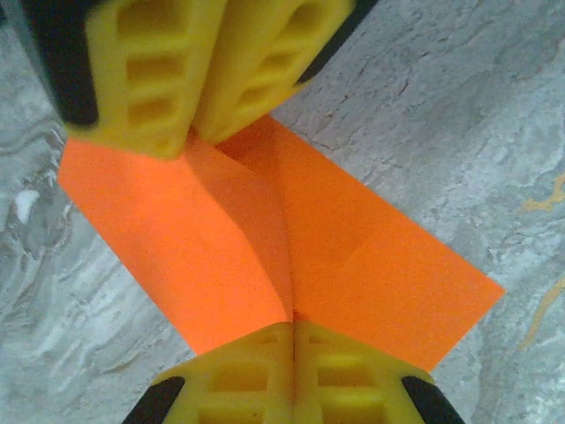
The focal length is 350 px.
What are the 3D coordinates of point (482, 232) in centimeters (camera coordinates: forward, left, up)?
(10.7, -6.1, -0.6)

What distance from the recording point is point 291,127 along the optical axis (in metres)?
0.135

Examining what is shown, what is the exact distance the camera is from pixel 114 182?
165mm

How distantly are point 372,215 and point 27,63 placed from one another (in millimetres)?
223

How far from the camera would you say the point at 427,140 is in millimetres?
115

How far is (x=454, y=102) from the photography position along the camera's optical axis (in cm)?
11.2

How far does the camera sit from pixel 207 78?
7.6cm

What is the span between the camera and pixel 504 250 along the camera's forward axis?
104 mm

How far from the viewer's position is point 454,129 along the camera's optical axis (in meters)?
0.112

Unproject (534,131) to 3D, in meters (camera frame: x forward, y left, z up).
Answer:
(0.103, -0.075, 0.024)

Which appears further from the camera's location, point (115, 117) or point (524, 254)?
point (524, 254)

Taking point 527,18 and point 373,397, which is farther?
point 527,18

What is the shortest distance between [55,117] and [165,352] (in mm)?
144

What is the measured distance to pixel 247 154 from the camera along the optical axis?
0.140 meters

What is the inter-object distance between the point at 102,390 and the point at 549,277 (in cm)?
19.1

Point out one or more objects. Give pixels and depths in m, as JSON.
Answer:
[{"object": "bench", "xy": [459, 106], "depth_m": 0.112}]

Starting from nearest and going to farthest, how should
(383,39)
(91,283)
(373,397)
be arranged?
(373,397), (383,39), (91,283)

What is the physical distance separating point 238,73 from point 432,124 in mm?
74
